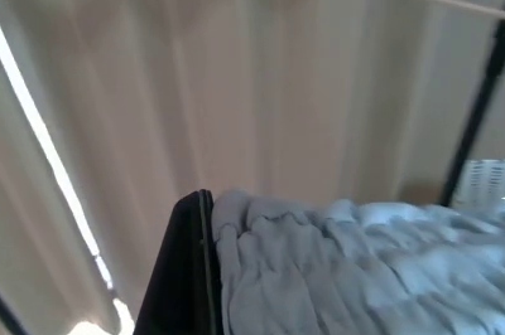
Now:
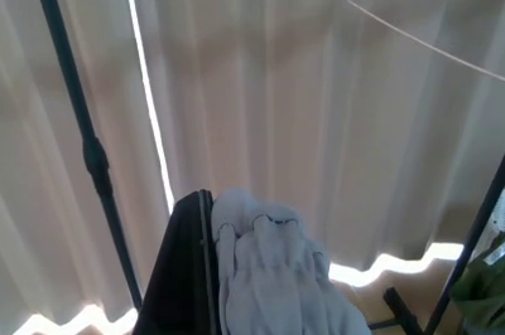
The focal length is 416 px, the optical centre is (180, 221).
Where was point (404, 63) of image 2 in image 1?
[337, 19]
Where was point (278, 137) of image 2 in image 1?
[198, 123]
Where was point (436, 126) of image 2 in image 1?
[383, 94]
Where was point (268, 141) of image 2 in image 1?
[186, 128]
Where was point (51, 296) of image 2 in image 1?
out of view
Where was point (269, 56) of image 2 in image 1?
[168, 19]
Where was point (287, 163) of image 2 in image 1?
[214, 152]
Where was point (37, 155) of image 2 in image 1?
out of view
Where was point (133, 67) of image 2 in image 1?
out of view
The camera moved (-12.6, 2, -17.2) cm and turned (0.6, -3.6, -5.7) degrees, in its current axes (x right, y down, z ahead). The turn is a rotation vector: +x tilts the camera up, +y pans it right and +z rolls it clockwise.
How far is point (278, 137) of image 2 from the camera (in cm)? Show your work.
In image 1: (198, 123)
Lens distortion: small
With the camera's turn undone = (198, 123) rotated by (-0.6, 3.6, 5.7) degrees = (234, 131)
Disparity in x = 234 - 278 = -44 px
Pixels from centre = 234 - 180 = 54 px
Depth = (focal length * move right - pixels from centre * move ahead) / disparity = (416 * (-12.6) - 54 * (-17.2)) / (-44) = (-5241.6 - (-928.8)) / (-44) = -4312.8 / (-44) = 98.0 cm
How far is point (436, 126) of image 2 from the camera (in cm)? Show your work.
In image 1: (383, 94)
Lens distortion: small
With the camera's turn undone = (383, 94) rotated by (-0.6, 3.6, 5.7) degrees = (428, 117)
Disparity in y = 117 - 126 = -9 px, too small to triangulate
Estimated depth ~ 99.6 cm
